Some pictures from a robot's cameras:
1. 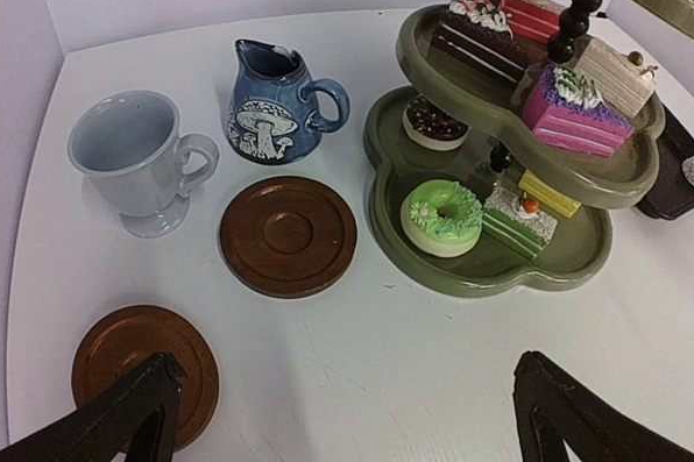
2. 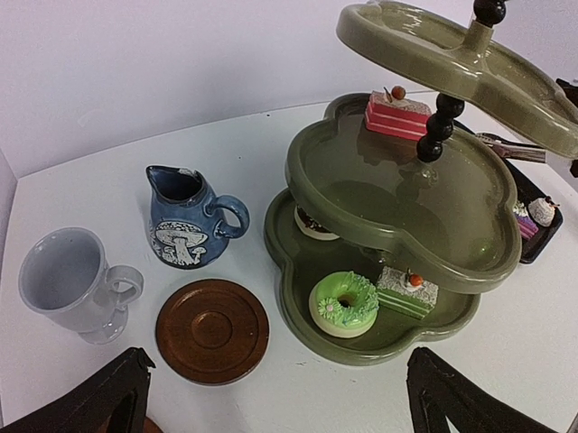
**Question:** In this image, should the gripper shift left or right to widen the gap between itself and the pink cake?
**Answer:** left

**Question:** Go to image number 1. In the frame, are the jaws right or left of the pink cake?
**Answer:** left

